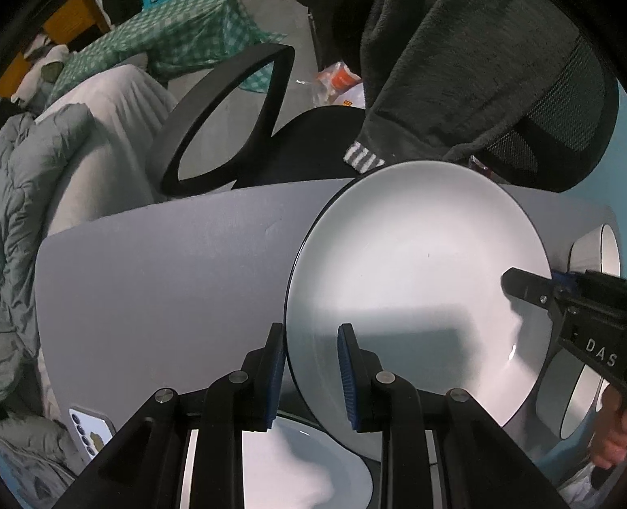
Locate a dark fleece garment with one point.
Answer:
(453, 74)

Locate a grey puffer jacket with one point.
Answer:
[24,187]

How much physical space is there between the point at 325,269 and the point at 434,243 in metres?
0.067

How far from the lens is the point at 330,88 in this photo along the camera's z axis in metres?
0.779

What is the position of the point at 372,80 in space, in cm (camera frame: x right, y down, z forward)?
(9.3, -27.7, 31.3)

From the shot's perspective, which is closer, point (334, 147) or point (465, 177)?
point (465, 177)

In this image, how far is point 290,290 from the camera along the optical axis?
10.5 cm

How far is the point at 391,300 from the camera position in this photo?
0.127 meters

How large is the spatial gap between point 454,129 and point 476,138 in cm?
3.9

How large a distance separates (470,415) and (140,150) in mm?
915

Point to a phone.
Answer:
[91,432]

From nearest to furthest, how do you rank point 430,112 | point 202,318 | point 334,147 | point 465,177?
point 465,177 → point 202,318 → point 430,112 → point 334,147

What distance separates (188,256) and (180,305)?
0.109 ft

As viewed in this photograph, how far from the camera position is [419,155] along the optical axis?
1.224ft

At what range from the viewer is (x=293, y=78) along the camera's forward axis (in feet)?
3.062

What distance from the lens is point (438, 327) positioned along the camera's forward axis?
129 mm

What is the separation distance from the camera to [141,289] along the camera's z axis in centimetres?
14.4

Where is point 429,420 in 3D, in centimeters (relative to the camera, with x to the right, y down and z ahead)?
(3.6, 5.1, 5.7)

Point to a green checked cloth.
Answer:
[178,37]

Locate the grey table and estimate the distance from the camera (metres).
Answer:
[170,276], 0.147 metres

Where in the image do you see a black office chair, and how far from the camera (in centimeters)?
(227,126), 88.8 centimeters

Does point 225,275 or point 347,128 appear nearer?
point 225,275

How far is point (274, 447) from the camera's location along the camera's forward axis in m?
0.121
